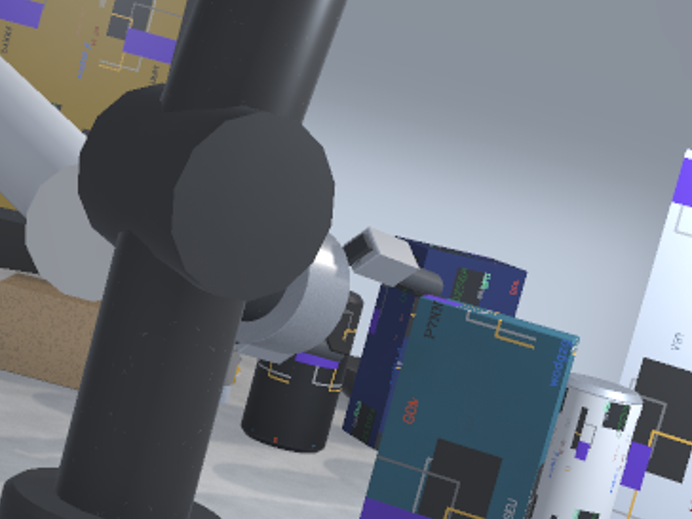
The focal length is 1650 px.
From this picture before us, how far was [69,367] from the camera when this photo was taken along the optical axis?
1223 mm

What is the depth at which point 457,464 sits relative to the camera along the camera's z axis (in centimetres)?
90.7

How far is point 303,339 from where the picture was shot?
3.335 ft

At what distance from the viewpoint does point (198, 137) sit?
2.432 feet

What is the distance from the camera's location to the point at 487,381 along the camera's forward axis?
90.2 cm

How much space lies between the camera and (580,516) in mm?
968

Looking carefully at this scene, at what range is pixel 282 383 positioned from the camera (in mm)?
1206
